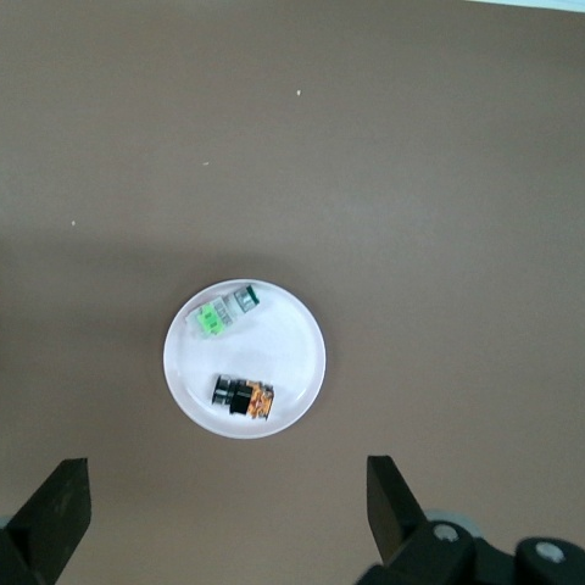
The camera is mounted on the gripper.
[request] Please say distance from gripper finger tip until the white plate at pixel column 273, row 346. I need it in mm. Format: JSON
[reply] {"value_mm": 387}
